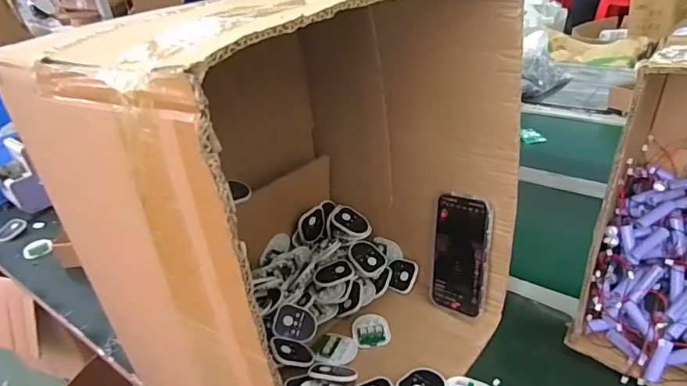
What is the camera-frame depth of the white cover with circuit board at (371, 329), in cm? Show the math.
Edges: (351, 331), (390, 331)
Physical size across the view: about 5.4 cm
Size in the image = 390 - 351 = 39 px
Focal length: about 470 px
Depth = focal length * physical size / size in the image = 470 * 5.4 / 39 = 65.1 cm
